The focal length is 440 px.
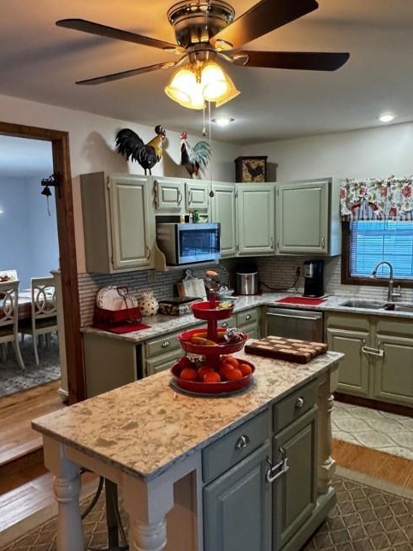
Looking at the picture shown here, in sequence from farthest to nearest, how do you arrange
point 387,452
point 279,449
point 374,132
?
point 374,132
point 387,452
point 279,449

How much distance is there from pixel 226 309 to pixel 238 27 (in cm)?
104

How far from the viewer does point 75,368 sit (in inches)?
139

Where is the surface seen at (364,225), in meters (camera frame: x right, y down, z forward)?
(1.55, -0.49, 4.40)

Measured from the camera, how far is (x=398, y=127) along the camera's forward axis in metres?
4.11

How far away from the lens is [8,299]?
5005 mm

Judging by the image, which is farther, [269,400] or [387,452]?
[387,452]

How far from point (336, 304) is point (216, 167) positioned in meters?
1.92

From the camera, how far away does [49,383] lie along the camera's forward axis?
177 inches

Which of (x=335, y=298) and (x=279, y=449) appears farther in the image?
(x=335, y=298)

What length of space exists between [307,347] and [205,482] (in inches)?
41.5

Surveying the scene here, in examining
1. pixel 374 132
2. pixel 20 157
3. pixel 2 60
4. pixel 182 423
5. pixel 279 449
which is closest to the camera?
pixel 182 423

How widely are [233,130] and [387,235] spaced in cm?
179

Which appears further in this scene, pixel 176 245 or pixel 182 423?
pixel 176 245

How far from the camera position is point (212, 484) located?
5.09 ft

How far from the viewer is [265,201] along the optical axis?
4555 mm

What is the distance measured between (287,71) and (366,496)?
2533mm

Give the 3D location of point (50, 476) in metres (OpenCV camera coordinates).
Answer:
(-1.05, 1.35, 2.92)

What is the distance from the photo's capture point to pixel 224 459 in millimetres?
1601

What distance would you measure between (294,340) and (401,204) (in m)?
2.22

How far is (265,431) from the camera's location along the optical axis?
1.82 m

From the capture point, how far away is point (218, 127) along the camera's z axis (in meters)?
4.11

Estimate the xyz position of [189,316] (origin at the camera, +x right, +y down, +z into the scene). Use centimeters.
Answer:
(-15, 36, 377)
